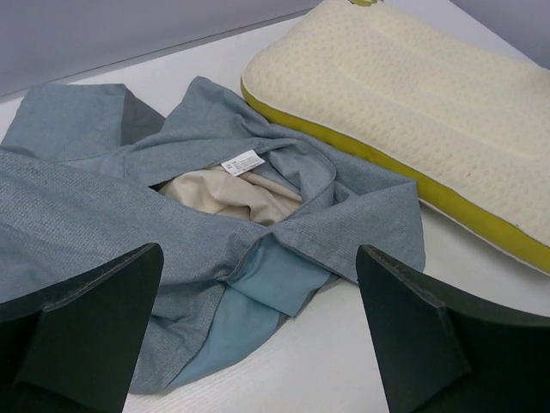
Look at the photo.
[request] Distance of the spot at <449, 77> from camera < 83 centimetres?
[reply] Yes.
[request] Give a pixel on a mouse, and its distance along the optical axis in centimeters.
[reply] I don't see the mouse anywhere in the frame.
[request] How far back from the lens is the small white label?
[reply] It's about 43.4 centimetres away.
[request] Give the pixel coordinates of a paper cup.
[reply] I can't find the paper cup in this picture.
